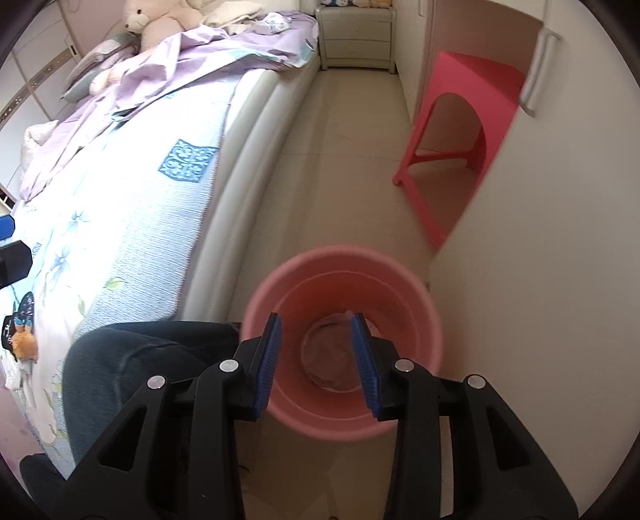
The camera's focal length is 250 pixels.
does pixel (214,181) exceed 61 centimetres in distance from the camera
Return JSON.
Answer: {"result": false}
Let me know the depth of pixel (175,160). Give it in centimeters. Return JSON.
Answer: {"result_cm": 37.6}
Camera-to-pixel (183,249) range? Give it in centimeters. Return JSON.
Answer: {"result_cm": 32.6}
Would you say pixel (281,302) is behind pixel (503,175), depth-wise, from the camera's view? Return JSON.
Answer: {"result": true}
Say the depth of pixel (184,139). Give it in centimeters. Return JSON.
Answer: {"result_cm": 39.4}
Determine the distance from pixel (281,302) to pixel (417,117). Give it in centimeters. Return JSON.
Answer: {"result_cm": 74.8}
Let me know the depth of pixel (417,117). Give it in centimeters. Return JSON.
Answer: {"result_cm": 69.0}
